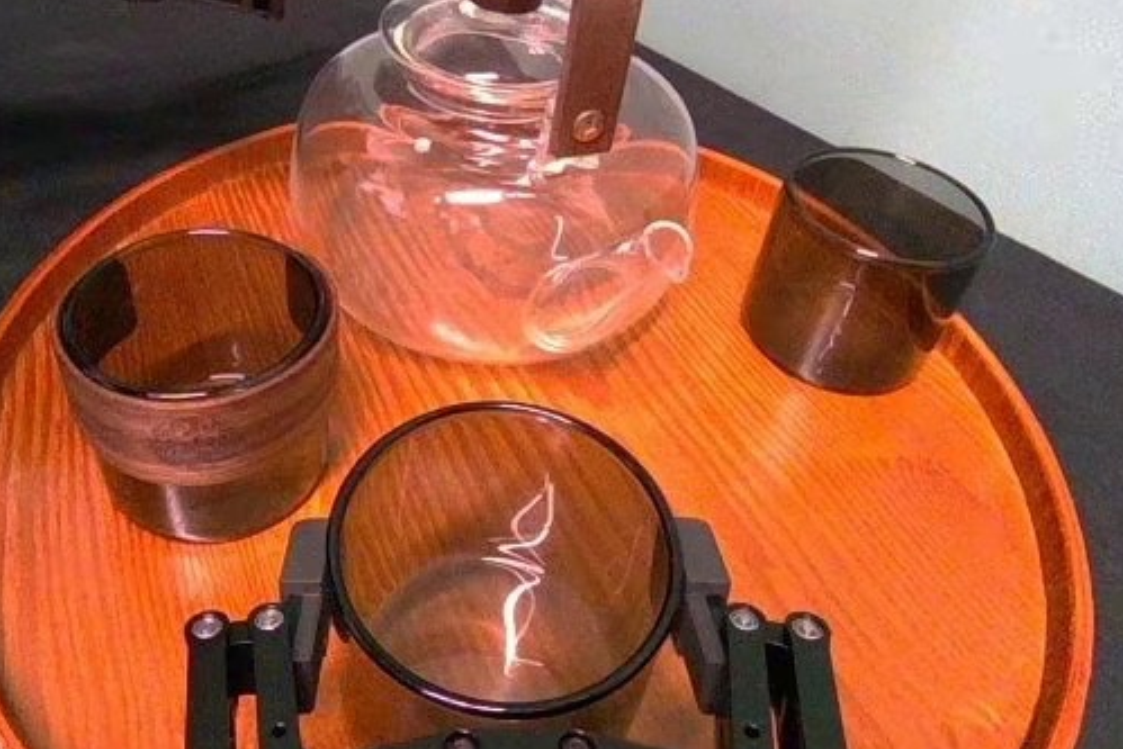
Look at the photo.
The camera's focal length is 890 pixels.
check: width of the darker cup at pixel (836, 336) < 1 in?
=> no
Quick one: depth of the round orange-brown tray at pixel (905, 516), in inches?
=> Roughly 10.3 in.
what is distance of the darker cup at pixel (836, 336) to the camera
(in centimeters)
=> It's roughly 29.0 cm from the lens.
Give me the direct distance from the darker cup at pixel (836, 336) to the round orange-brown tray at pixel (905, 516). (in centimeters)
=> 6.0 cm
